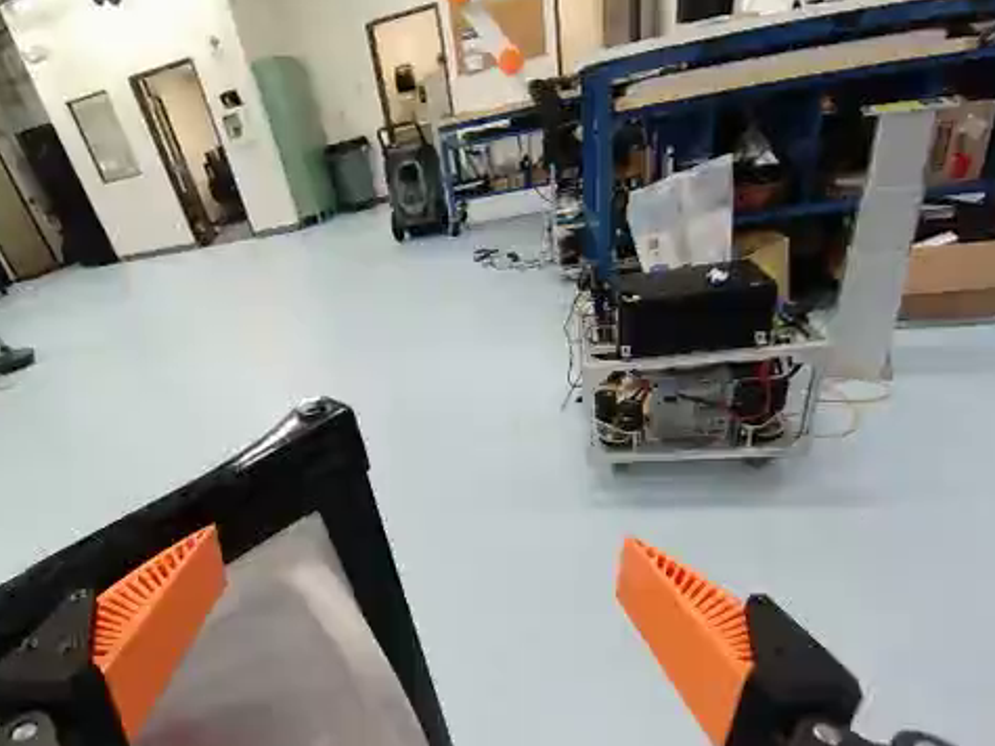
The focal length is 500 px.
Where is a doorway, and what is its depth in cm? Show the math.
Position in the image: (409, 55)
Edge pixels: (376, 72), (444, 60)
Apparent size = √((444 - 376)² + (72 - 60)²) = 69 px
Actual size ≈ 80.1 cm
Distance from the camera = focal length · actual size / apparent size = 500 · 80.1 / 69 = 580.4 cm
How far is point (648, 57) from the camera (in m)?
1.643
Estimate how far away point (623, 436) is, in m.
1.331
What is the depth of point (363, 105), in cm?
601.7
